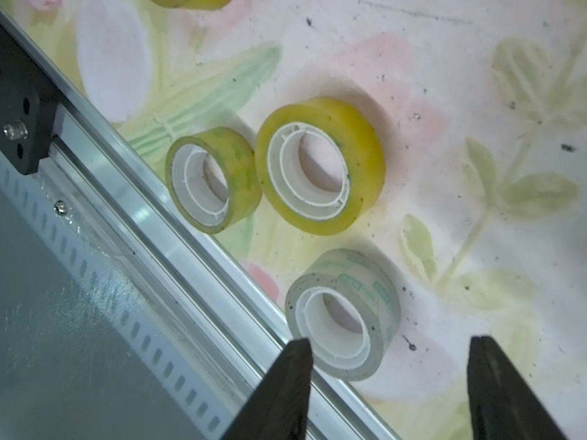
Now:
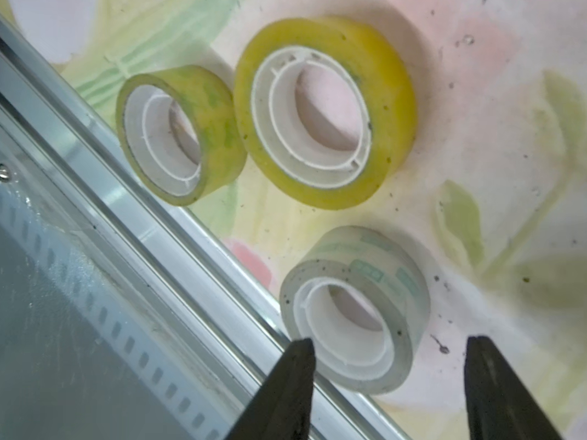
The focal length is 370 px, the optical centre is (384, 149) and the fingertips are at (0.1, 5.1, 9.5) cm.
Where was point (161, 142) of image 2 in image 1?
[197, 184]
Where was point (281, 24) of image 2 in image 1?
[289, 107]
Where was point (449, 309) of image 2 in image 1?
[414, 313]
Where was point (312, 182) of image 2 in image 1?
[309, 216]
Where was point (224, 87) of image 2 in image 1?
[247, 144]
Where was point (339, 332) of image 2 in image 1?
[329, 332]
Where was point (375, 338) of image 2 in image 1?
[357, 337]
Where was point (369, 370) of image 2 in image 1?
[351, 361]
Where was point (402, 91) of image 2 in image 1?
[371, 152]
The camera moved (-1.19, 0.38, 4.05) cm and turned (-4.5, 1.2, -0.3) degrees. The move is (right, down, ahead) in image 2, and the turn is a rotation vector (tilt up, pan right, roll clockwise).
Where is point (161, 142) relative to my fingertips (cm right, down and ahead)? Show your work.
Match in image 1: (197, 184)
Lens distortion: small
Without the rotation = (197, 184) rotated by (4.5, -1.2, 0.3) degrees = (188, 154)
Disparity in x = 188 - 161 = 27 px
Pixels from centre = 188 - 384 = -196 px
Depth = (focal length * move right - pixels from centre * move ahead) / disparity = (370 * (-1.19) - (-196) * 4.05) / 27 = (-440.3 - (-793.8)) / 27 = 353.5 / 27 = 13.1 cm
Right of the camera = (x - centre x) * depth / focal length = (161 - 384) * 13.1 / 370 = -7.9 cm
Down from the camera = (y - centre y) * depth / focal length = (142 - 149) * 13.1 / 370 = -0.2 cm
From the fingertips = (right, down, depth) - fingertips = (-7.9, -0.2, 13.1) - (0.1, 5.1, 9.5) = (-8.0, -5.3, 3.6) cm
If I closed now, would that point be between the fingertips? no
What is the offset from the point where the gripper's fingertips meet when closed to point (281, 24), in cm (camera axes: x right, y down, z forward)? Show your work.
Match in image 1: (289, 107)
Lens distortion: small
Without the rotation = (289, 107) rotated by (4.5, -1.2, 0.3) degrees = (280, 76)
Disparity in y = 76 - 24 = 52 px
Pixels from centre = 76 - 149 = -73 px
Depth = (focal length * move down - pixels from centre * move ahead) / disparity = (370 * 0.38 - (-73) * 4.05) / 52 = (140.6 - (-295.65)) / 52 = 436.25 / 52 = 8.4 cm
Right of the camera ≈ -2.4 cm
Down from the camera ≈ -2.7 cm
From the fingertips = (right, down, depth) - fingertips = (-2.4, -2.7, 8.4) - (0.1, 5.1, 9.5) = (-2.5, -7.8, -1.1) cm
If I closed now, would that point be between the fingertips? no
